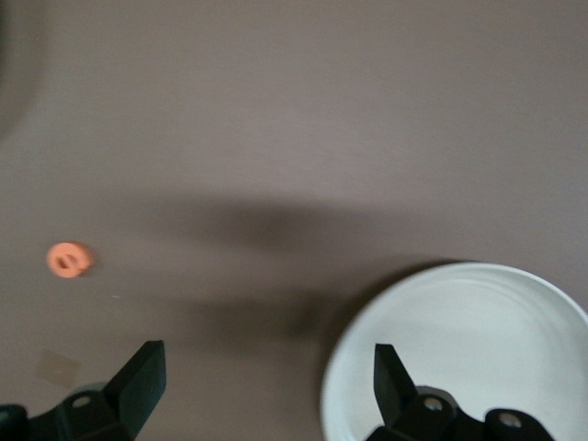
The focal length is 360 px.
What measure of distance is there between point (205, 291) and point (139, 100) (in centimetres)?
14.3

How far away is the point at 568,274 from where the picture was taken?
257 mm

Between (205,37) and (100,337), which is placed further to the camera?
(100,337)

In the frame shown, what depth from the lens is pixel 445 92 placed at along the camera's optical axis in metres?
0.244

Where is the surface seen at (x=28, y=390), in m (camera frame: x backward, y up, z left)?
(-0.268, -0.129, 0.204)

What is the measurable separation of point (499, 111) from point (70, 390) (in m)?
0.375

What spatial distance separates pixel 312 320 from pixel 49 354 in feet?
0.658

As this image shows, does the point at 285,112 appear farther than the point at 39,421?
Yes

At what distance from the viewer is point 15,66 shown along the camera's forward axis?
9.63 inches

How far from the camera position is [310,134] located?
0.248m

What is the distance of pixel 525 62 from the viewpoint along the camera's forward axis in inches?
9.53

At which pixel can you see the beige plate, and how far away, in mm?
(495, 321), 258 mm

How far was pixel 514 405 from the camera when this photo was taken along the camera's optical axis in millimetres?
264

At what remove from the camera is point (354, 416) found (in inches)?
10.20

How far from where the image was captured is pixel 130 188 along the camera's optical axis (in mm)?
252

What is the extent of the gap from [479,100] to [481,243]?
10.0 cm

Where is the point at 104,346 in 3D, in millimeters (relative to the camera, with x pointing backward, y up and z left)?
(-265, -94, 144)

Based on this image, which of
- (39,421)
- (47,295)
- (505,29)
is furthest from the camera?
(47,295)
